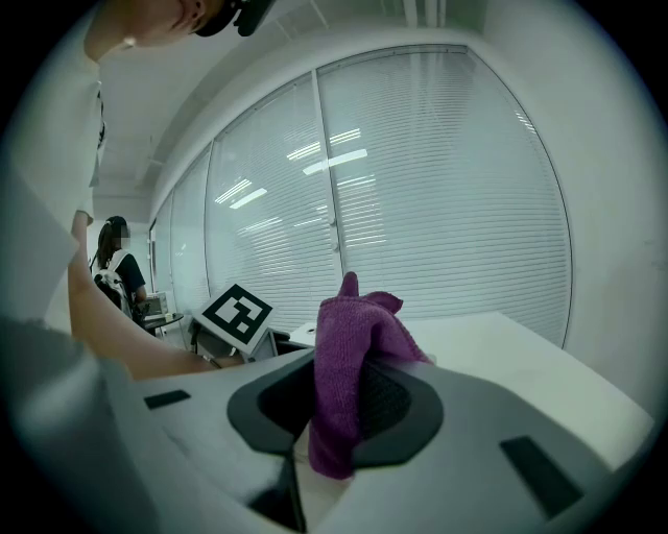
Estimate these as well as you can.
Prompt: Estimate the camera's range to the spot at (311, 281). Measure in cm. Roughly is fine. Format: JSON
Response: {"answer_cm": 73}

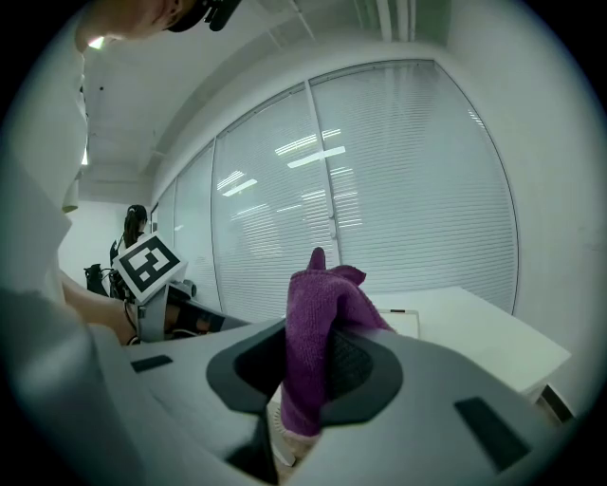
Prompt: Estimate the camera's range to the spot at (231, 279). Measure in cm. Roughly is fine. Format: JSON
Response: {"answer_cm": 108}

